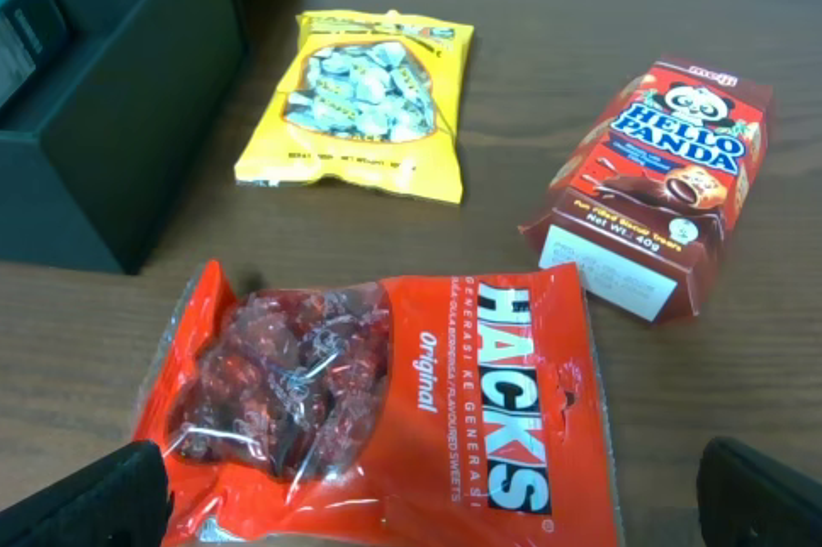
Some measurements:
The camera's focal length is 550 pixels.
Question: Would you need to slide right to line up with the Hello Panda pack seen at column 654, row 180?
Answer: yes

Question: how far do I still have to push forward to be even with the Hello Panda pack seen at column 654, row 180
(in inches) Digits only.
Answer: 6.3

